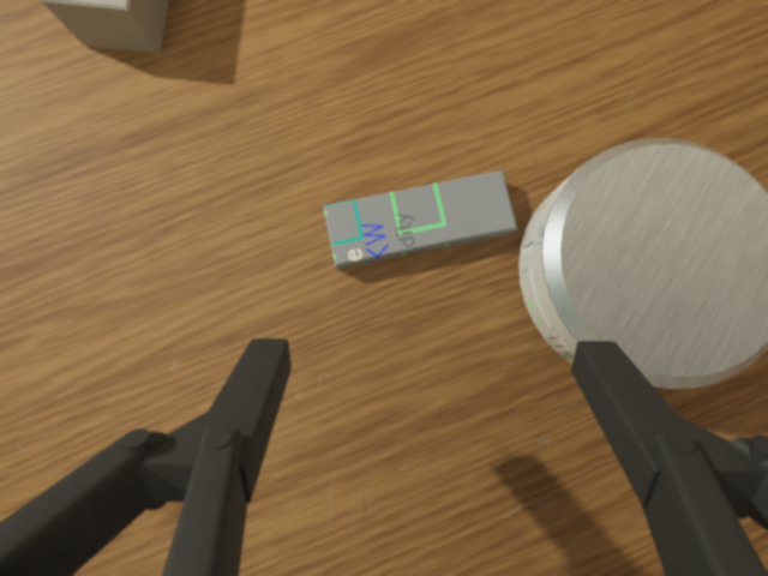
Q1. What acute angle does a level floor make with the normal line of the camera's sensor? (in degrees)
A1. 83

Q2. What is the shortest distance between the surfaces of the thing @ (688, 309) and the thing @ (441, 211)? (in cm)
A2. 0.4

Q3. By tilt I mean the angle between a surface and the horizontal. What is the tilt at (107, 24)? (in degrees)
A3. 90

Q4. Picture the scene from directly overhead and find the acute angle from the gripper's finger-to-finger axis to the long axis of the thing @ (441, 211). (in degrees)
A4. 13

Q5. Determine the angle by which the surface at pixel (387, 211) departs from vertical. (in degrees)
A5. 90

